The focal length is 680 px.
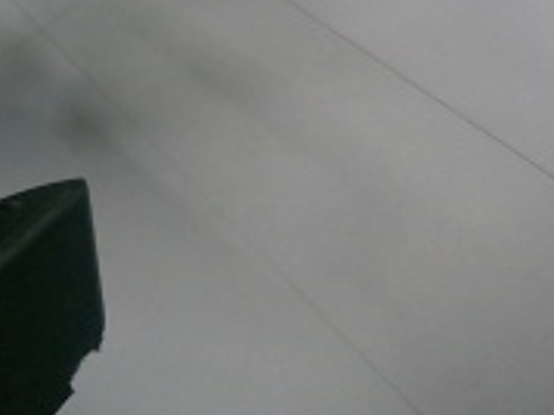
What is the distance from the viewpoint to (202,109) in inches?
11.69

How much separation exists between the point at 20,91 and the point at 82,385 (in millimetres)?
160

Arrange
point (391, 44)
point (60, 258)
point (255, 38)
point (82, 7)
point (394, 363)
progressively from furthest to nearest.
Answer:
point (82, 7), point (255, 38), point (391, 44), point (394, 363), point (60, 258)

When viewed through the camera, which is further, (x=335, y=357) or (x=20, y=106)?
(x=20, y=106)

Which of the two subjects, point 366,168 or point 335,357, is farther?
point 366,168

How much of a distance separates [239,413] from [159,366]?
3.5 centimetres

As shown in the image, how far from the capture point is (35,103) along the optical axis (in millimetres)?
330

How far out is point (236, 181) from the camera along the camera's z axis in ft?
0.888

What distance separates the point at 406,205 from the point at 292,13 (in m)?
0.121

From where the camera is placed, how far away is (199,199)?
0.893 feet

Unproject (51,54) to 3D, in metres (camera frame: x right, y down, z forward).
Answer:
(-0.111, -0.077, 0.347)

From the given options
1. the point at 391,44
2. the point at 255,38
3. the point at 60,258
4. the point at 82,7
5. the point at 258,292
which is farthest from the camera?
the point at 82,7

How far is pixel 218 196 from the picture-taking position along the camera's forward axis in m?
0.270

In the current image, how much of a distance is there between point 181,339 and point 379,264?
74 mm

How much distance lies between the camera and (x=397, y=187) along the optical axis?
247mm

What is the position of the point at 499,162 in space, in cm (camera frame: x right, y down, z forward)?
(8.2, -1.6, 23.9)

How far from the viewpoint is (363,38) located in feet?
0.955

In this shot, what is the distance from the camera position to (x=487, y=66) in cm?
26.3

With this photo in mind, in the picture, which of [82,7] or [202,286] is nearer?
[202,286]

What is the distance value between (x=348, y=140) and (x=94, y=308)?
185 mm

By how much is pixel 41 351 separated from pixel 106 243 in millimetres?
199

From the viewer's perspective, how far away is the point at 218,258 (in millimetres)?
255

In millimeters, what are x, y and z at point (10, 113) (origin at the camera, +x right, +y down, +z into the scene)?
(-123, -45, 331)
